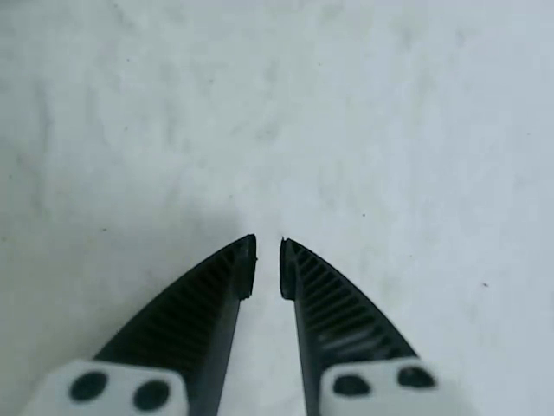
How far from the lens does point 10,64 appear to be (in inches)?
5.54

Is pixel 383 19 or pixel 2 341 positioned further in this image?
pixel 383 19

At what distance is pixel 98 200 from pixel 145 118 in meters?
0.036

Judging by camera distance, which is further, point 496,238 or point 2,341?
point 496,238

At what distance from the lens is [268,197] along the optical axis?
0.515ft

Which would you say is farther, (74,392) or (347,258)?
(347,258)

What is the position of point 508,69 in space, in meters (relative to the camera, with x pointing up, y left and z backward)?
(0.071, -0.115, -0.202)

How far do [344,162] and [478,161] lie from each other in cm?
6.9

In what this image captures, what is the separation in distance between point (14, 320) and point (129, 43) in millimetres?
108

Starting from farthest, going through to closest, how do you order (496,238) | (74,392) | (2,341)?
(496,238), (2,341), (74,392)

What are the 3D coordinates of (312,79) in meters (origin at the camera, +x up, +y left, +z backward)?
(0.056, -0.012, -0.171)

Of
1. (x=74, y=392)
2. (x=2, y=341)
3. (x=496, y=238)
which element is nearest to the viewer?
(x=74, y=392)

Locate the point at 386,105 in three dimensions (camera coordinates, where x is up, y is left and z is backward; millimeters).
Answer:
(47, -46, -179)

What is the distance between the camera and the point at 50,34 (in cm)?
14.6

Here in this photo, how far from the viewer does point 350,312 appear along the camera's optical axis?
9.9cm

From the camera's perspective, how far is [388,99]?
0.180m

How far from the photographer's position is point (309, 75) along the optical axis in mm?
171

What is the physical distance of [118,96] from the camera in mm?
148

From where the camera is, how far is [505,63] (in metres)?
0.202

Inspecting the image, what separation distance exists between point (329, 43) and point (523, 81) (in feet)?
0.352

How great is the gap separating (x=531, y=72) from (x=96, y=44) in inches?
8.27

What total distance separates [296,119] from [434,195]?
0.235 ft

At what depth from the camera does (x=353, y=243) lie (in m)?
0.163
